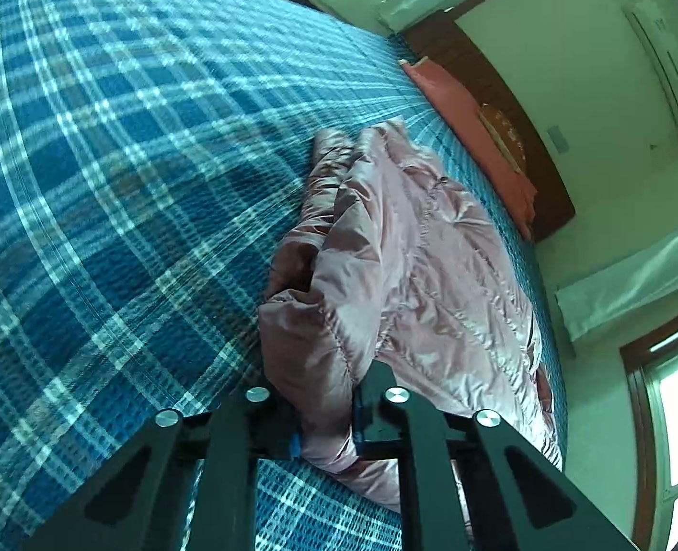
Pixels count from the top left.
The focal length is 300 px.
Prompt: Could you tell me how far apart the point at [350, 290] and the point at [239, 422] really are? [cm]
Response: The distance from the point at [350, 290] to the point at [239, 422] is 5.5 cm.

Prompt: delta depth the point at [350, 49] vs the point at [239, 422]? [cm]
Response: Relative to the point at [239, 422], the point at [350, 49] is further back by 44.6 cm.

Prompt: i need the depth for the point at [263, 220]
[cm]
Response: Seen from the camera, the point at [263, 220] lies at a depth of 15.6 cm.

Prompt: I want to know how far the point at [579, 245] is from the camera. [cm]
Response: The range from the camera to the point at [579, 245] is 123.6 cm.

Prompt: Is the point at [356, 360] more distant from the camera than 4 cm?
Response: Yes

